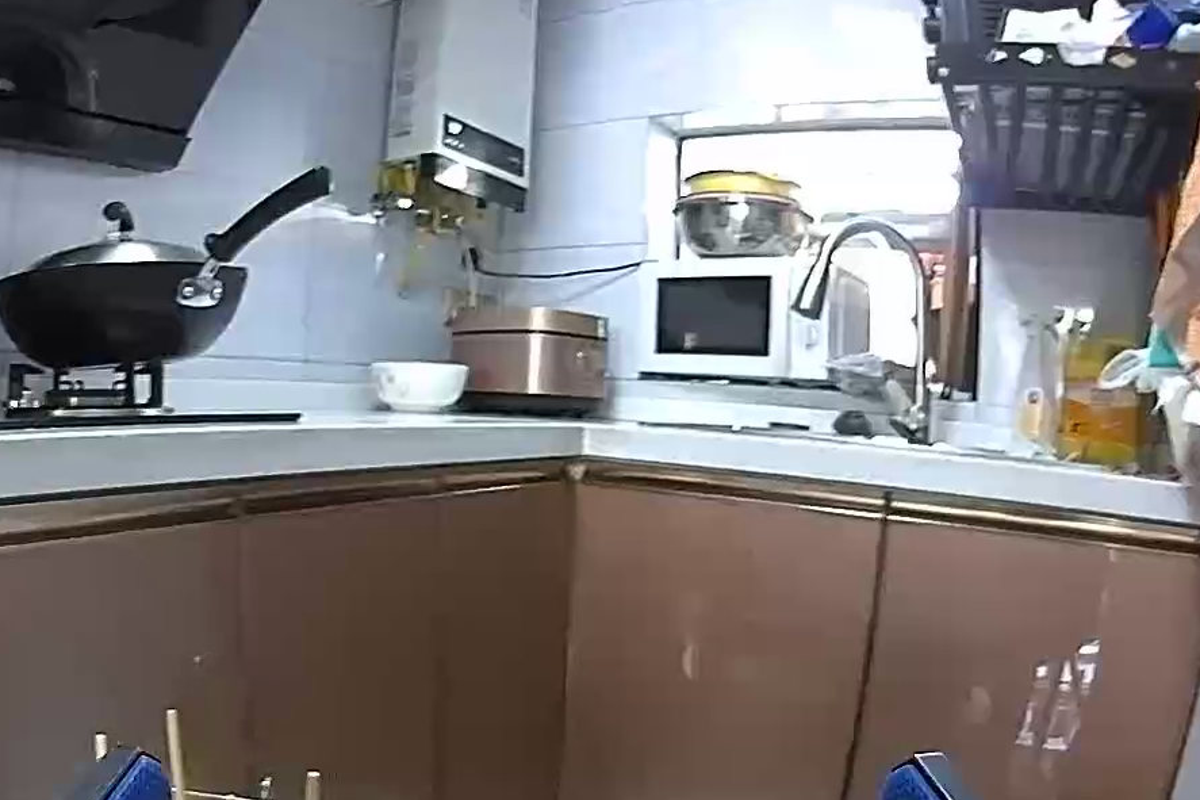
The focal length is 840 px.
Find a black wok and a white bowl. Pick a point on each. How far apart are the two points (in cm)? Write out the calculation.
Black wok: pixel (104, 303), depth ≈ 77.1 cm
White bowl: pixel (406, 383), depth ≈ 145.2 cm
Difference across the image ≈ 22.7 cm
Depth difference = 145.2 − 77.1 = 68.1 cm
Distance = √(difference across the image² + depth difference²) = √(22.7² + 68.1²) = 71.8 cm
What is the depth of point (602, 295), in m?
1.77
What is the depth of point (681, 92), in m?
1.64
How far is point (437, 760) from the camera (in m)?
1.01
